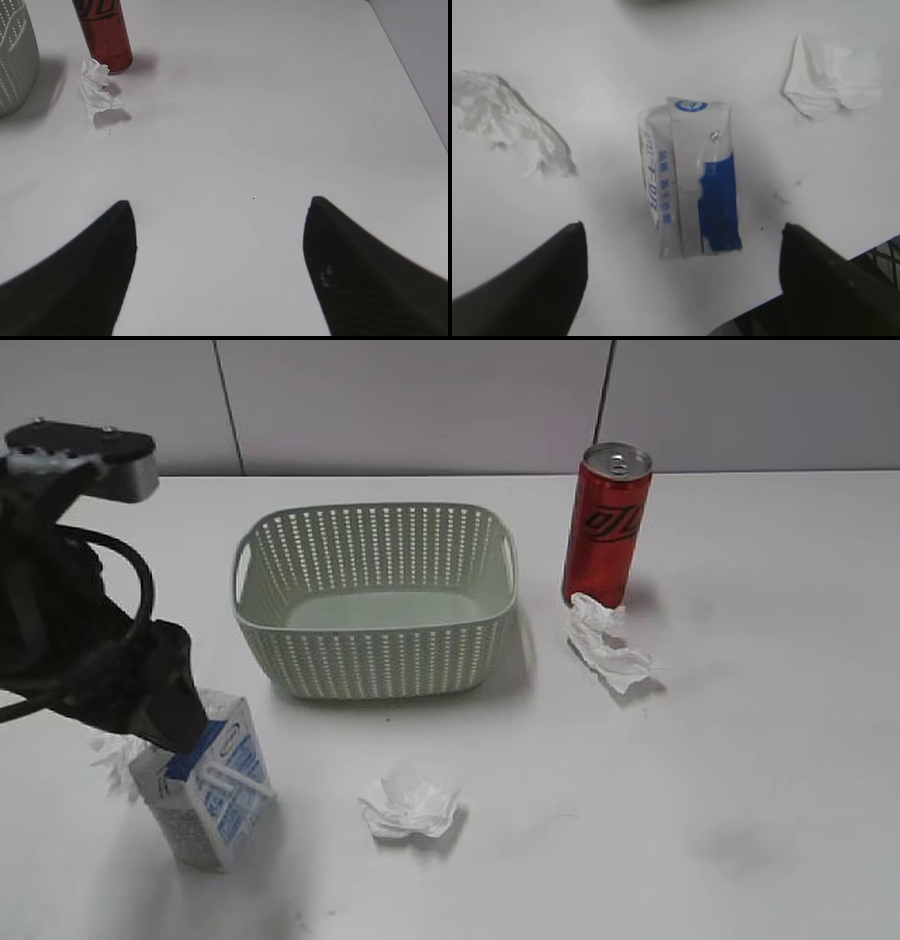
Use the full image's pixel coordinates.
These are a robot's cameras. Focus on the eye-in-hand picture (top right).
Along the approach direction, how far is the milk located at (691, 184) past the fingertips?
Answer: about 3.5 centimeters
